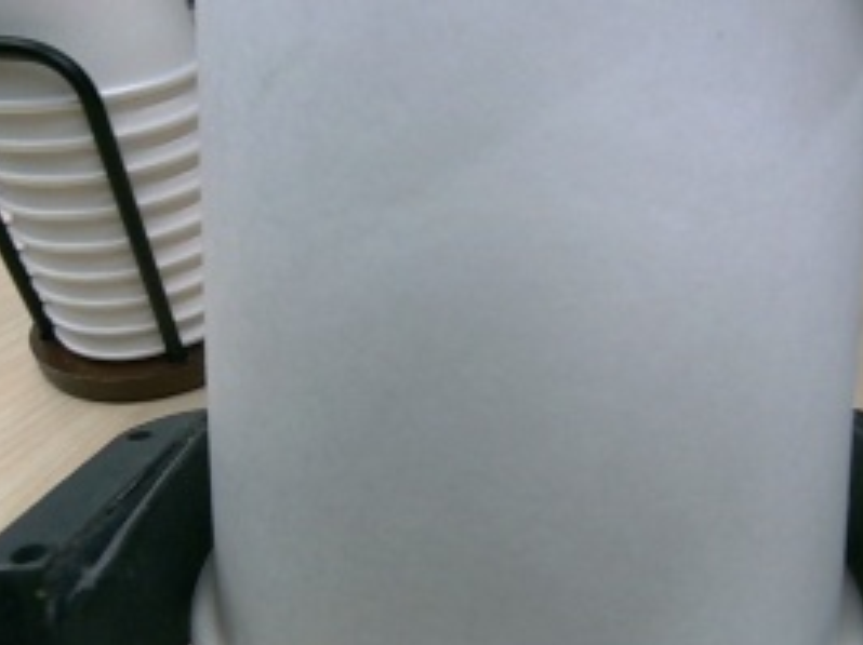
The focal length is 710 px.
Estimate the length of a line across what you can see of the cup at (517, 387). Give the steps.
Physical size: about 6.4 cm
Endpoints: (208, 384), (853, 391)
Size in the image = sqrt((853 - 208)^2 + (391 - 384)^2) = 645 px
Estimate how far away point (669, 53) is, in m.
0.05
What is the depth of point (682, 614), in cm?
6.2
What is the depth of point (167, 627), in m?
0.08
